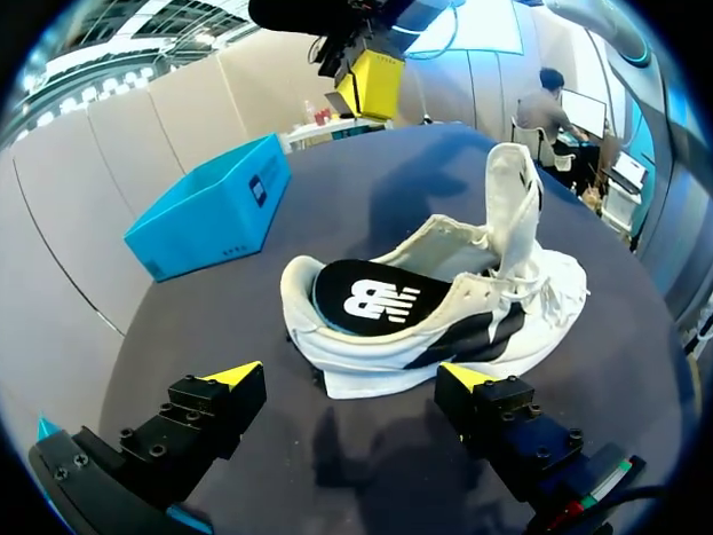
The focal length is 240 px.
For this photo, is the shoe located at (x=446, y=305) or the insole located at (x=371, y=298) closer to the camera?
Of the two, the shoe located at (x=446, y=305) and the insole located at (x=371, y=298), the one nearest the camera is the shoe.
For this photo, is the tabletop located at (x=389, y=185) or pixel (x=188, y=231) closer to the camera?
Of the two, the tabletop located at (x=389, y=185) and pixel (x=188, y=231), the one nearest the camera is pixel (x=188, y=231).
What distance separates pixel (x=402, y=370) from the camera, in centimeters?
In camera coordinates, pixel (x=402, y=370) has a depth of 16 centimeters.
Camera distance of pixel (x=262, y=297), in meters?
Pixel (x=262, y=297) lies at roughly 0.31 meters from the camera.
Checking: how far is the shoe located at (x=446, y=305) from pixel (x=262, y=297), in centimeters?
As the crow flies, the shoe located at (x=446, y=305) to pixel (x=262, y=297) is 26 centimeters.
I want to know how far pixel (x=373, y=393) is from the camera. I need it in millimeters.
In this image, the depth of pixel (x=373, y=393) is roughly 184 millimeters.
